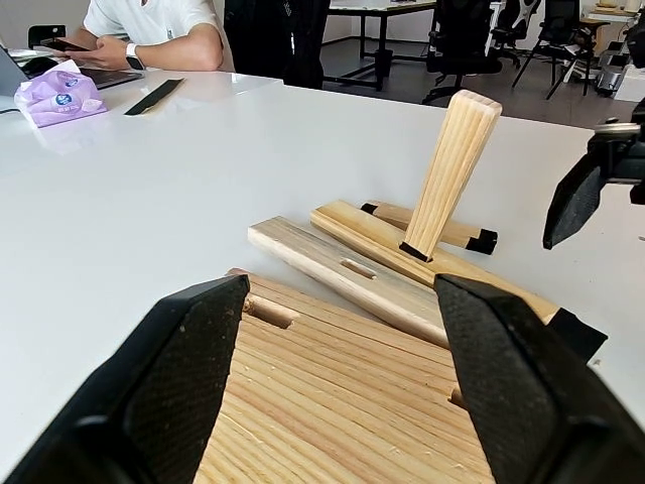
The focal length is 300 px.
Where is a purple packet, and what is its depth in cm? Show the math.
Location: (45, 101)
Endpoints: (26, 116), (93, 82)
Size in pixels = sqrt((93 - 26)^2 + (116 - 82)^2) = 75 px
Actual size ≈ 12.4 cm
Distance from the camera = focal length * actual size / size in pixels = 300 * 12.4 / 75 = 49.6 cm
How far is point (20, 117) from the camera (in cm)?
56.4
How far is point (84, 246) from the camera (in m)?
0.284
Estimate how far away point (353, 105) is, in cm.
59.6
